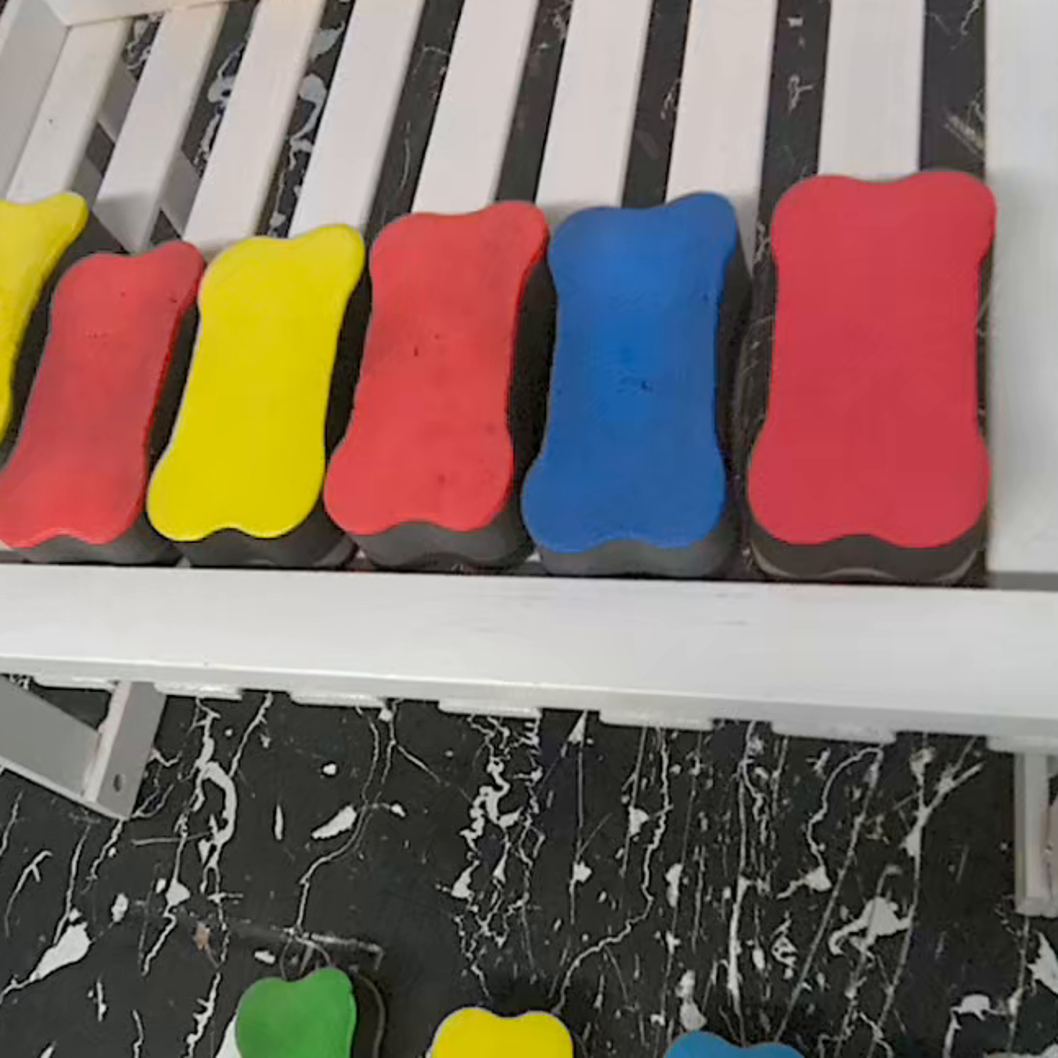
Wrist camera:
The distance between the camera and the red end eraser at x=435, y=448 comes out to 20 cm.
